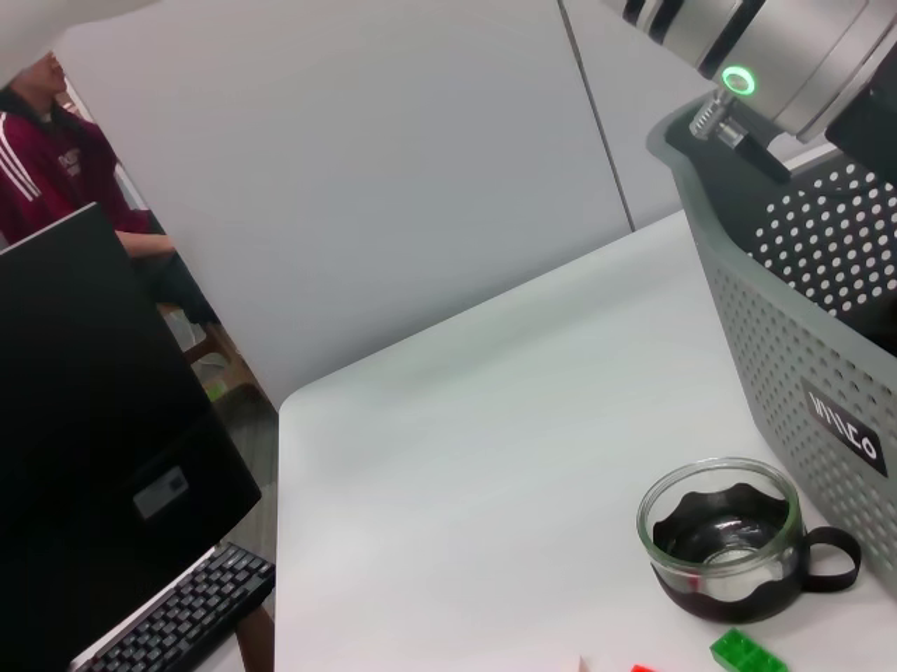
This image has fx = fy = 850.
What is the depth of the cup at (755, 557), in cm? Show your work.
Real span ~ 7.8 cm
Edges: (719, 458), (776, 612)
Apparent span = sqrt((776 - 719)**2 + (612 - 458)**2) = 164 px
Distance = focal length * real span / apparent span = 850 * 7.8 / 164 = 40.4 cm
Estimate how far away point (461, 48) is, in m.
0.71
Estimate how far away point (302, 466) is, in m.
0.67
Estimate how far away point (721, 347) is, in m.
0.58
